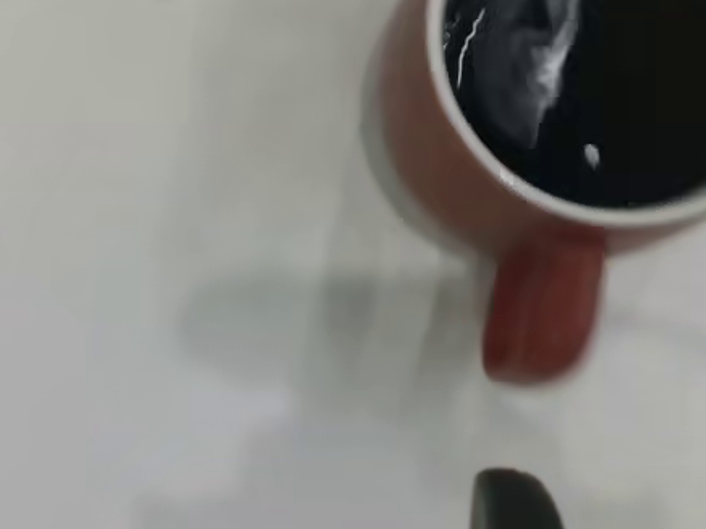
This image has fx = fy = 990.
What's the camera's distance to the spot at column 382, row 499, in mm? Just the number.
307
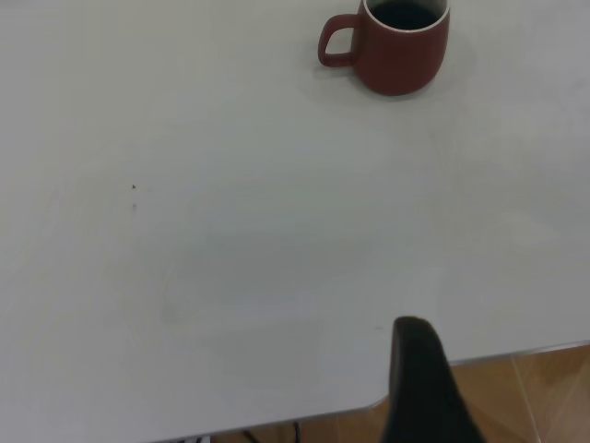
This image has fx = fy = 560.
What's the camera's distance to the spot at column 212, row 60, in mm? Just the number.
606
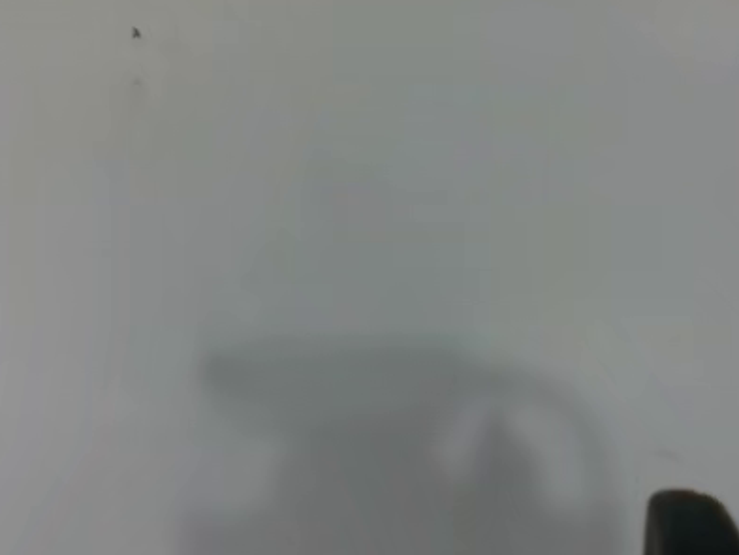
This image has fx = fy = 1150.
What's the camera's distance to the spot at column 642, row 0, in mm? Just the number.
455
